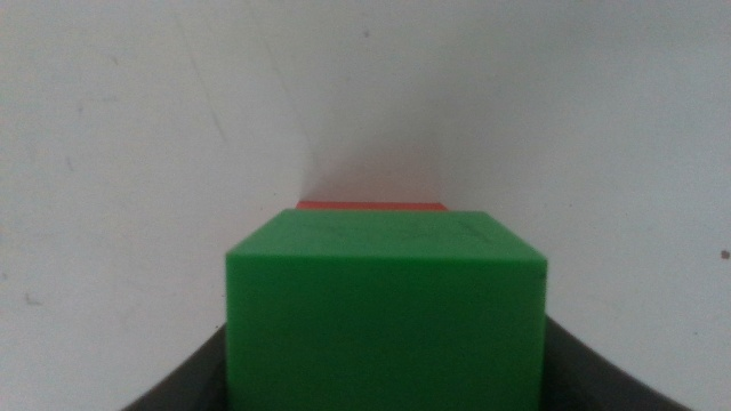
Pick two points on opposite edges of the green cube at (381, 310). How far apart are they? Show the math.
Actual span: about 5.4 cm
Edges: (227, 310), (544, 310)
Span in the image = 544 - 227 = 317 px
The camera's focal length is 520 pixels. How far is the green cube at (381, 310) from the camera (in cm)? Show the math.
Distance from the camera = focal length * actual span / span in the image = 520 * 5.4 / 317 = 8.9 cm
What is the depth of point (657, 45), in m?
0.174
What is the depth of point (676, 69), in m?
0.175
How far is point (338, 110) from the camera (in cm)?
17.2
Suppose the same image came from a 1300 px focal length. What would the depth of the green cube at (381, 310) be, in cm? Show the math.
Distance from the camera = focal length * actual span / span in the image = 1300 * 5.4 / 317 = 22.1 cm
